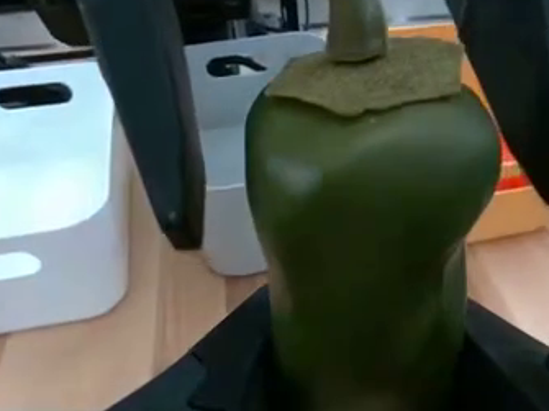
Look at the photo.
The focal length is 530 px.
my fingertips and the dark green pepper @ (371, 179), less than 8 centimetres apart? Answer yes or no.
yes
